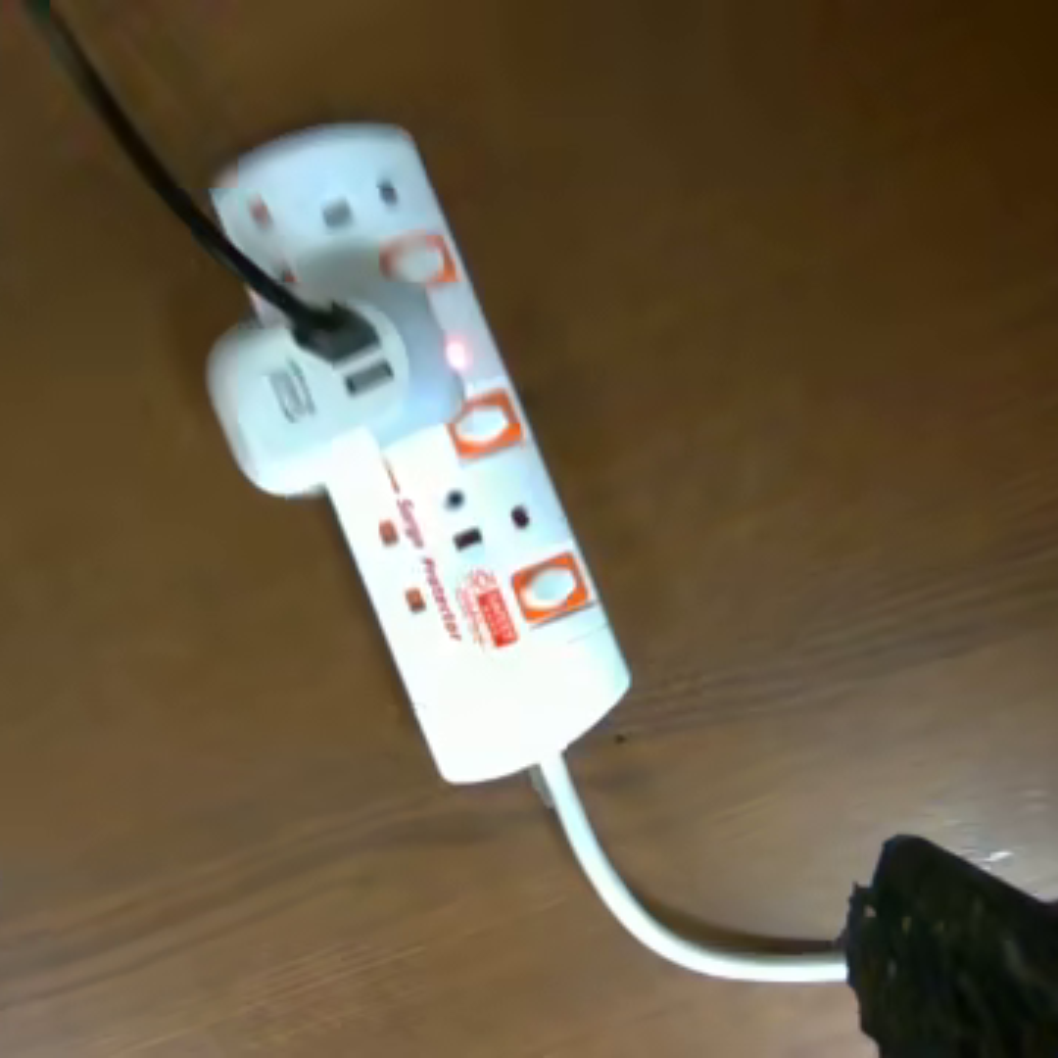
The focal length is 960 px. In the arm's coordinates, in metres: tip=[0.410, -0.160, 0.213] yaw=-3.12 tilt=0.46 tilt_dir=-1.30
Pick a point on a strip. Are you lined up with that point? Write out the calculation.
Strip: at (471, 589)
Spot straight below the gripper: (499, 651)
Offset right in the image ~ -0.009 m
Offset up in the image ~ 0.019 m
Image right, in the arm's axes = (cos(yaw), sin(yaw)) = (cos(-3.12), sin(-3.12)) = (-1.000, -0.022)
Image up, in the arm's axes = (-sin(yaw), cos(yaw)) = (0.022, -1.000)
Move = offset right * image right + offset up * image up = -0.009 * (-1.000, -0.022) + 0.019 * (0.022, -1.000) = (0.009, -0.019) m
New position = tip + move = (0.410, -0.160) + (0.009, -0.019) = (0.419, -0.179) m
Distance to move = sqrt(0.009**2 + (-0.019)**2) = 0.021 m
Lined up (within 0.02 m)? 0.021 >= 0.02, so no
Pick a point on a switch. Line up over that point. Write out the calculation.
Switch: at (486, 424)
Spot straight below the gripper: (499, 651)
Offset right in the image ~ -0.005 m
Offset up in the image ~ 0.069 m
Image right, in the arm's axes = (cos(yaw), sin(yaw)) = (cos(-3.12), sin(-3.12)) = (-1.000, -0.022)
Image up, in the arm's axes = (-sin(yaw), cos(yaw)) = (0.022, -1.000)
Move = offset right * image right + offset up * image up = -0.005 * (-1.000, -0.022) + 0.069 * (0.022, -1.000) = (0.007, -0.069) m
New position = tip + move = (0.410, -0.160) + (0.007, -0.069) = (0.417, -0.229) m
Distance to move = sqrt(0.007**2 + (-0.069)**2) = 0.069 m
Lined up to begin with (within 0.02 m)? 0.069 >= 0.02, so no
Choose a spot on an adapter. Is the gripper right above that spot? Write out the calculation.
Adapter: at (286, 404)
Spot straight below the gripper: (499, 651)
Offset right in the image ~ -0.058 m
Offset up in the image ~ 0.071 m
Image right, in the arm's axes = (cos(yaw), sin(yaw)) = (cos(-3.12), sin(-3.12)) = (-1.000, -0.022)
Image up, in the arm's axes = (-sin(yaw), cos(yaw)) = (0.022, -1.000)
Move = offset right * image right + offset up * image up = -0.058 * (-1.000, -0.022) + 0.071 * (0.022, -1.000) = (0.060, -0.070) m
New position = tip + move = (0.410, -0.160) + (0.060, -0.070) = (0.470, -0.230) m
Distance to move = sqrt(0.060**2 + (-0.070)**2) = 0.092 m
Lined up (within 0.02 m)? 0.092 >= 0.02, so no
